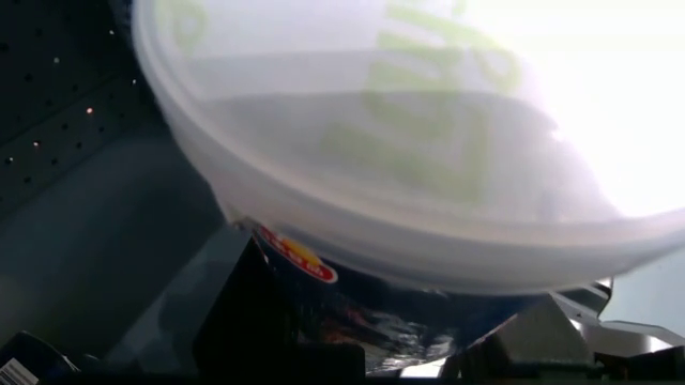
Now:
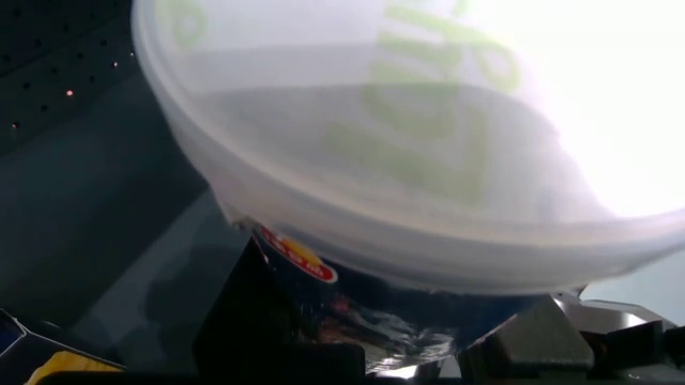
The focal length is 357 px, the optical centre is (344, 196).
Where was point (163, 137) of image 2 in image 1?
[181, 166]
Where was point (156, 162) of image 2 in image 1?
[175, 189]
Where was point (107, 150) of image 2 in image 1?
[132, 179]
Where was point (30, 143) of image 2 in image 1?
[66, 176]
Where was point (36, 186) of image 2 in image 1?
[71, 214]
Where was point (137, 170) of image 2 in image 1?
[158, 197]
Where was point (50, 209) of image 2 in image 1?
[82, 234]
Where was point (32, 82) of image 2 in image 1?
[70, 122]
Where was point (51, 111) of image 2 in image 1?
[85, 146]
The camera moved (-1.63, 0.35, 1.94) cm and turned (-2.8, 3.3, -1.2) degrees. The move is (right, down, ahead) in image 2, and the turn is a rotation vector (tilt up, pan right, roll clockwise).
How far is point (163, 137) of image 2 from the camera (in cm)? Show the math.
Match in image 1: (181, 166)
Lens distortion: small
With the camera's turn undone = (181, 166) rotated by (2.8, -3.3, 1.2) degrees = (155, 143)
Shift in x = 155 - 163 = -8 px, too small to triangulate
Estimated depth ≈ 32.1 cm
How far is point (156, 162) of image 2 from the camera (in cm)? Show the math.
Match in image 1: (175, 189)
Lens distortion: small
With the camera's turn undone = (175, 189) rotated by (2.8, -3.3, 1.2) degrees = (149, 167)
Shift in x = 149 - 156 = -7 px, too small to triangulate
Estimated depth ≈ 30.5 cm
